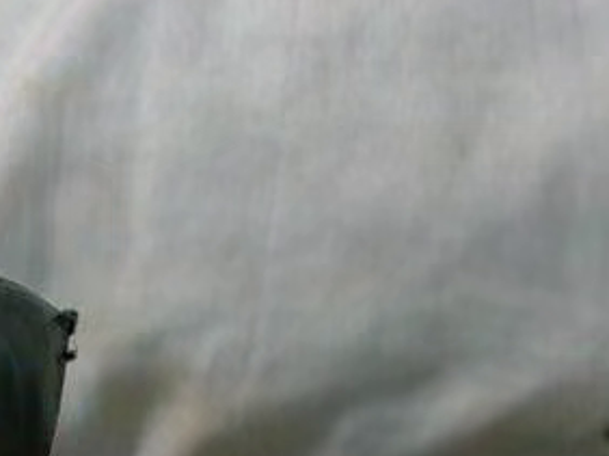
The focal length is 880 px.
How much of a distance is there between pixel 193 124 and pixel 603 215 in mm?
69

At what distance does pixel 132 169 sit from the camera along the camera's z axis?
0.490 ft

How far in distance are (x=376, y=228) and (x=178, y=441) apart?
0.165 ft

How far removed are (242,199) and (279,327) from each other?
22 mm

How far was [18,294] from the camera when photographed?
9.6cm

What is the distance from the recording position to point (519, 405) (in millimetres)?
150

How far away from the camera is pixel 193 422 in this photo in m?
0.150

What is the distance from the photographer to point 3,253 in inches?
5.76

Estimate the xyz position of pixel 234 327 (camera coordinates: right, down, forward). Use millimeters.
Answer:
(-12, 17, 146)

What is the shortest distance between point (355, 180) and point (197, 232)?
2.7cm

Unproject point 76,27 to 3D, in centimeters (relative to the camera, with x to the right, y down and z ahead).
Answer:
(-4.1, -3.6, 16.1)

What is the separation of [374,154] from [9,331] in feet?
0.256

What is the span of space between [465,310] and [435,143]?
0.028 meters

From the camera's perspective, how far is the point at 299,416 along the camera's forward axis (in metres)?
0.149

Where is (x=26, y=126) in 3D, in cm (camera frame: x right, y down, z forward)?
(-4.8, -1.7, 15.3)

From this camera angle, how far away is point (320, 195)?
0.483 feet

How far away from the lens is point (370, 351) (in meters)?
0.146

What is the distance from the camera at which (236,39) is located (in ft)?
0.513
